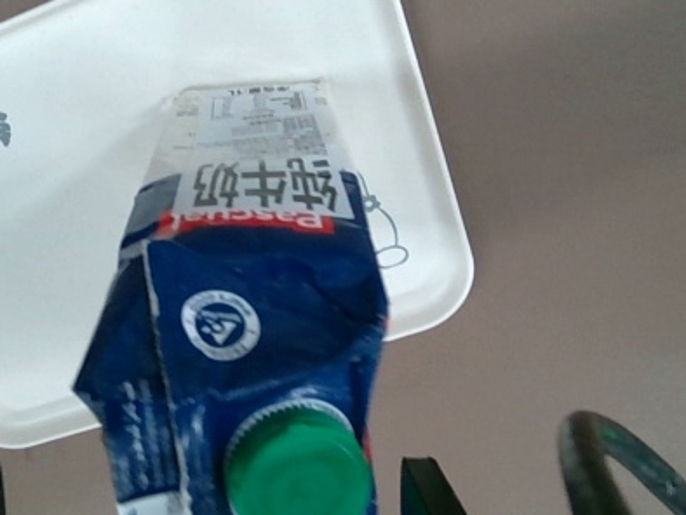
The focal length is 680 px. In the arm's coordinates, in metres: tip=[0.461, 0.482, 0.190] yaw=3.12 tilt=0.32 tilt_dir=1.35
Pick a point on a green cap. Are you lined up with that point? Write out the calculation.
Green cap: at (296, 470)
Where the gripper would land: (203, 470)
Gap right in the picture ~ 0.021 m
Gap up in the picture ~ 0.030 m
Picture right, in the arm's axes = (cos(yaw), sin(yaw)) = (cos(3.12), sin(3.12)) = (-1.000, 0.022)
Picture up, in the arm's axes = (-sin(yaw), cos(yaw)) = (-0.022, -1.000)
Move = gap right * picture right + gap up * picture up = 0.021 * (-1.000, 0.022) + 0.030 * (-0.022, -1.000) = (-0.022, -0.030) m
Target = tip + move = (0.461, 0.482) + (-0.022, -0.030) = (0.439, 0.452) m
Distance to move = sqrt((-0.022)**2 + (-0.030)**2) = 0.037 m
Lined up (within 0.02 m)? 0.037 >= 0.02, so no
